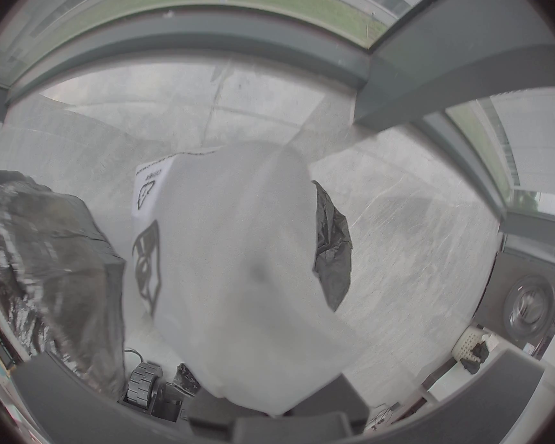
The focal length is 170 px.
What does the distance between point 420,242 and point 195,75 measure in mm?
655

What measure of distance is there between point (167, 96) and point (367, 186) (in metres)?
0.417

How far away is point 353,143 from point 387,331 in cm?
56.2

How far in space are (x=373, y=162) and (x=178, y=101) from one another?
0.389 metres

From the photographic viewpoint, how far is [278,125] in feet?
0.860

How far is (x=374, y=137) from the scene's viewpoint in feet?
0.981

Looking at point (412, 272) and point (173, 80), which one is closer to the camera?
point (173, 80)

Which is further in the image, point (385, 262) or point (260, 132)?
point (385, 262)

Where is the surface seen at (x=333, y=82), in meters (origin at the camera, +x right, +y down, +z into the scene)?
(0.112, -0.272, 0.258)

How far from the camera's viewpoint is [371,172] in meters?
0.313

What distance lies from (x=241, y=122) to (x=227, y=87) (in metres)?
0.071

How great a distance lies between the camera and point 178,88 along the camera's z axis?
0.696 feet

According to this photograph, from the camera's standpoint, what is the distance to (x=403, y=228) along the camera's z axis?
358mm

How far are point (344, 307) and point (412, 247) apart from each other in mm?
250

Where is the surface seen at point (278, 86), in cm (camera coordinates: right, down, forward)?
(0.3, -24.1, 24.5)

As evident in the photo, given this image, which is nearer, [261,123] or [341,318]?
[261,123]

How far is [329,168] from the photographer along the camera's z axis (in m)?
0.294

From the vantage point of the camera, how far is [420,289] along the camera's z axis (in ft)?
1.381

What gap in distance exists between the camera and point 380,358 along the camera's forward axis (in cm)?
44.4

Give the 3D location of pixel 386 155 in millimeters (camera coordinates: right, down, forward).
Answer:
(241, -146, 313)

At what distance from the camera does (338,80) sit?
0.250 m
